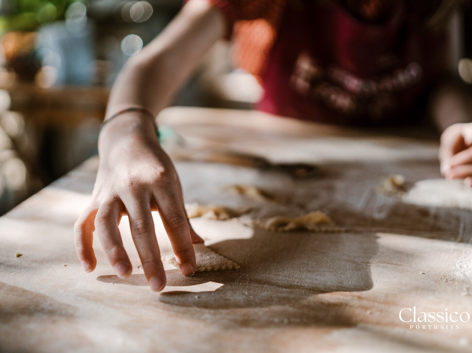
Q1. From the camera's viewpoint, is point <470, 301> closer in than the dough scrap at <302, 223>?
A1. yes

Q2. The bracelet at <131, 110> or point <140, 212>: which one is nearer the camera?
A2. Closer: point <140, 212>

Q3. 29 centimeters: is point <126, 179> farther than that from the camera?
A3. yes

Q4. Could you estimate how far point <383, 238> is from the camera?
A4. I'd estimate 46.0 centimeters.

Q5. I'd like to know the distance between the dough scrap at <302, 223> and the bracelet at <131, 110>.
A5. Somewhere around 18.5 centimeters.

